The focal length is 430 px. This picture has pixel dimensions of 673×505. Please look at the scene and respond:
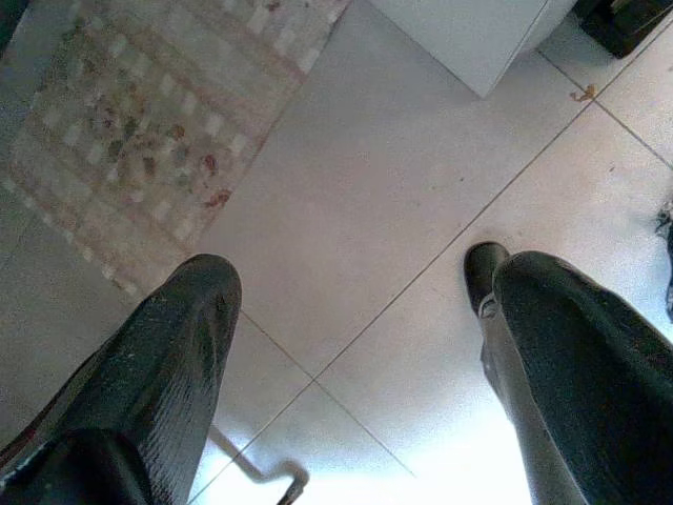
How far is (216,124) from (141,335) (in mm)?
694

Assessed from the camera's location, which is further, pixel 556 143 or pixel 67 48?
pixel 67 48

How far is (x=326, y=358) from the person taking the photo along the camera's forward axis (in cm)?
71.7

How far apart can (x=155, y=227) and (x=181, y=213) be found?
0.06 meters

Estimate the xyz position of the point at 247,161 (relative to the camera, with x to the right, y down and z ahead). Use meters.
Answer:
(-0.151, -0.146, 0.697)

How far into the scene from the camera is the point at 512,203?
613 millimetres

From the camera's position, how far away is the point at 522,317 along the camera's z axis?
0.09 meters

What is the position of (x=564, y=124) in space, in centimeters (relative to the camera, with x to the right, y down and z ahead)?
(30.5, -17.3, 58.2)

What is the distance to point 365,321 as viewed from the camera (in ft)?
2.26

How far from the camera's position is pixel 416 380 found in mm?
687

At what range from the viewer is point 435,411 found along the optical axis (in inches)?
27.12

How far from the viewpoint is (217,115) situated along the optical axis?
698 mm

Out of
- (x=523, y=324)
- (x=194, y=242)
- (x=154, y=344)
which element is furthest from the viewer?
(x=194, y=242)

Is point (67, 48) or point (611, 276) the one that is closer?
point (611, 276)

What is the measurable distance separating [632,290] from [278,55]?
2.050ft

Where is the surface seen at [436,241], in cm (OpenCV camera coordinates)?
(14.5, -1.5, 64.3)

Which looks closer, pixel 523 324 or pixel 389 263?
pixel 523 324

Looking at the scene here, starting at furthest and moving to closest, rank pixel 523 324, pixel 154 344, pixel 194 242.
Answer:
1. pixel 194 242
2. pixel 523 324
3. pixel 154 344

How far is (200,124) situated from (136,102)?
5.06 inches

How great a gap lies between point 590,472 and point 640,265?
0.65m

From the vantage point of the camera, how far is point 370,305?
0.68 meters

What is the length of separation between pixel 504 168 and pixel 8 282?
3.127 ft

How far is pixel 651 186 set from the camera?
0.57 meters
